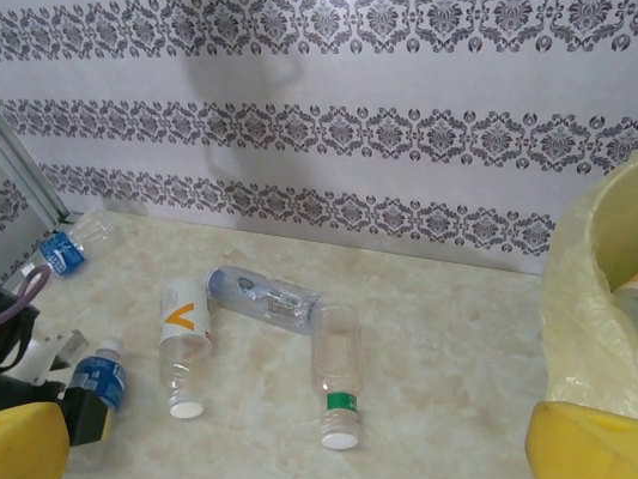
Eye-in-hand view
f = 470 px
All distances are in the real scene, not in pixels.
Now find how far the spot at (625,441) is from the spot at (231,468).
About 20.2 inches apart.
Please compute the straight-line distance between the spot at (579,217) and the spot at (138,168).
Straight line: 26.4 inches.
camera to the spot at (231,468) distance pls
I'd say 20.2 inches.
The spot at (504,110) and the spot at (579,217): which one is nearer to the camera?
The closer one is the spot at (579,217).
Could you estimate how far the spot at (138,168) is from the camera?
30.3 inches from the camera.
How far into the scene is the spot at (625,441), counting from the camera?
Roughly 3.0 inches.
So how far away from us is the spot at (576,339) in this picture?
Somewhere near 9.6 inches.
